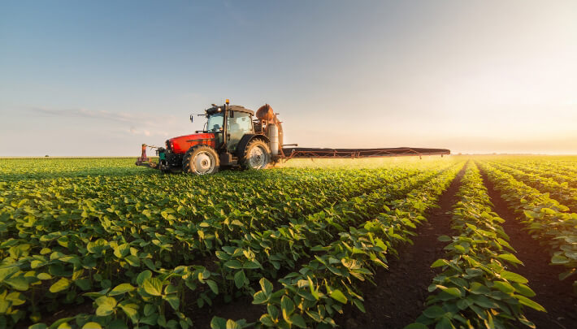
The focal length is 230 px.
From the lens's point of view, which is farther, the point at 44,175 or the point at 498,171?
the point at 498,171

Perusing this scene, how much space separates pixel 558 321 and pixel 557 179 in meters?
10.7

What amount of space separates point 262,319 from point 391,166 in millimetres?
14891

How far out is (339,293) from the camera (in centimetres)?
171

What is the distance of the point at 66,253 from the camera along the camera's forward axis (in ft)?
11.1

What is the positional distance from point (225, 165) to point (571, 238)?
960 centimetres

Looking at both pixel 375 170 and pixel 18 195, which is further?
pixel 375 170

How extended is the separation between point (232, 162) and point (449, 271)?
29.0 ft

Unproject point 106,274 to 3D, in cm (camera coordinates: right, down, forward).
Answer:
(-198, 120, 246)

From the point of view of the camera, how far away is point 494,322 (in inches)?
64.1

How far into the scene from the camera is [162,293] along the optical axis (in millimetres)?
1846

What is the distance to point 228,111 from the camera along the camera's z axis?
980 centimetres

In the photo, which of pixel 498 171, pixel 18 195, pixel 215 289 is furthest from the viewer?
pixel 498 171

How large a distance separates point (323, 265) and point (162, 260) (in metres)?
2.24

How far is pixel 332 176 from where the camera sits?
8523mm

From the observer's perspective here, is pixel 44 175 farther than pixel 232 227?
Yes

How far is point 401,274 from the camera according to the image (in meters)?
2.93

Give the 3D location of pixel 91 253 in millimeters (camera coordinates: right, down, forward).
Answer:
(-2079, 935, 2387)

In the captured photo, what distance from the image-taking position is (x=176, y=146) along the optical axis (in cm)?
944

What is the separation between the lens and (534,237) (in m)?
3.57

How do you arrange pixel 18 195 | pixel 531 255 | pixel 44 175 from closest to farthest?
pixel 531 255
pixel 18 195
pixel 44 175

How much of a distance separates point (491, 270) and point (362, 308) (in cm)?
132

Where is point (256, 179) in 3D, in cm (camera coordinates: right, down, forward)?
(-112, 51, 788)
